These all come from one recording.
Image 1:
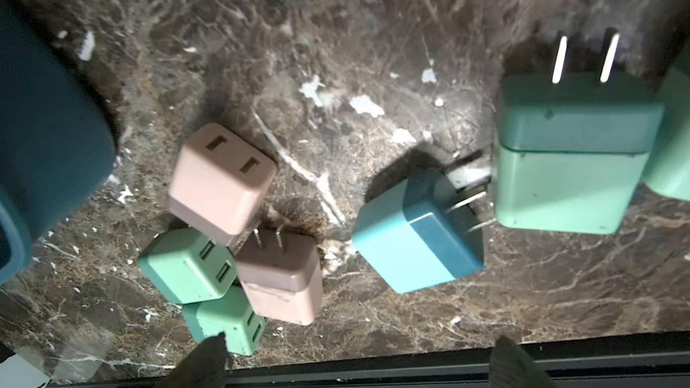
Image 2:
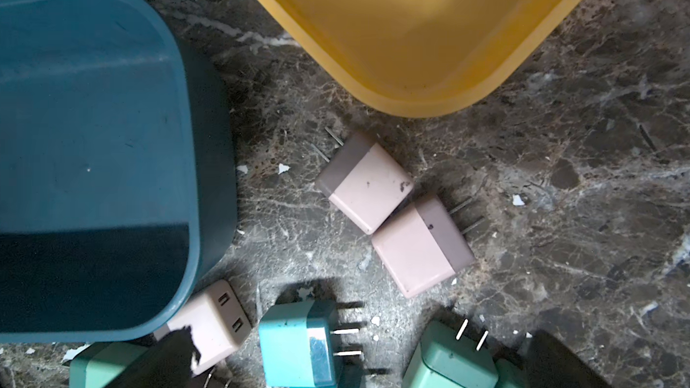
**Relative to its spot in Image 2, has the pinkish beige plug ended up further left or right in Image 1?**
left

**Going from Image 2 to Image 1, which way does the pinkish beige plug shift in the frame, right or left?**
left

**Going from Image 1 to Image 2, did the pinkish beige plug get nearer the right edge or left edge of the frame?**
right edge

